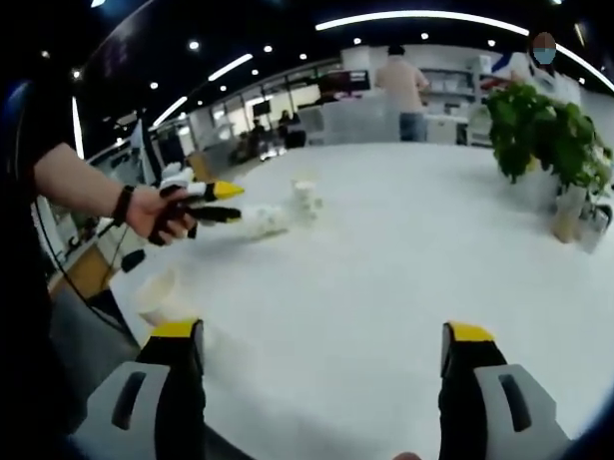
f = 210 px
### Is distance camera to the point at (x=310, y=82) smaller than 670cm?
yes

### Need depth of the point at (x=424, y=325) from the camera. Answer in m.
Roughly 0.193m.

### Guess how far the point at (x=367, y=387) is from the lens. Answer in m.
It's roughly 0.154m from the lens.

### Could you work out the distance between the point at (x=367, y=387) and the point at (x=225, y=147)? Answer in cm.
Roughly 569.7cm.

